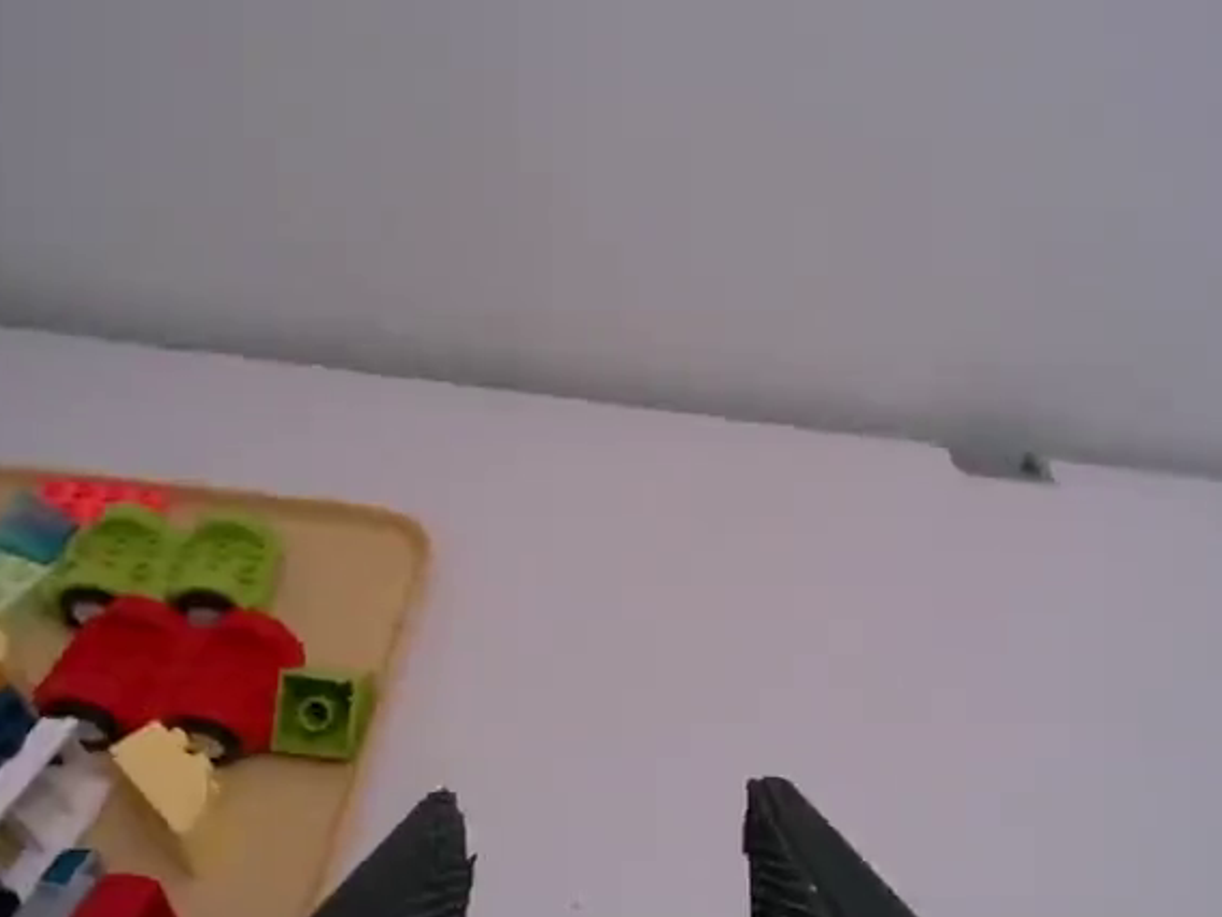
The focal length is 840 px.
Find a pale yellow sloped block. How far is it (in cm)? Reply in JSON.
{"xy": [166, 778], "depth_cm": 30.0}
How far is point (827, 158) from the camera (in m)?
0.492
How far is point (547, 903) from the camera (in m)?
0.314
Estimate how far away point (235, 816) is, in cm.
32.2
